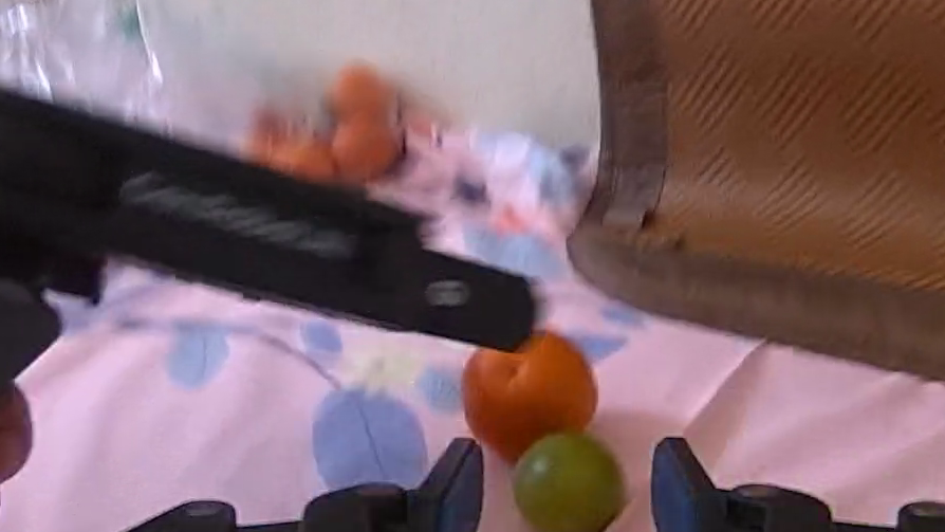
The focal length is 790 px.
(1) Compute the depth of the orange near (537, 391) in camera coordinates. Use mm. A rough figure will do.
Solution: 221mm.
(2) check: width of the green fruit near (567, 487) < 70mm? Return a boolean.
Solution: True
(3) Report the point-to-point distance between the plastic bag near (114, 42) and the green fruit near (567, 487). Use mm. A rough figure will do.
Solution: 436mm.
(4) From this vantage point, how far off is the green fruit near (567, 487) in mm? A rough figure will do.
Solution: 196mm.
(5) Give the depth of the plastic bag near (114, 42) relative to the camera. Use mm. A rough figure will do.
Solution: 440mm.
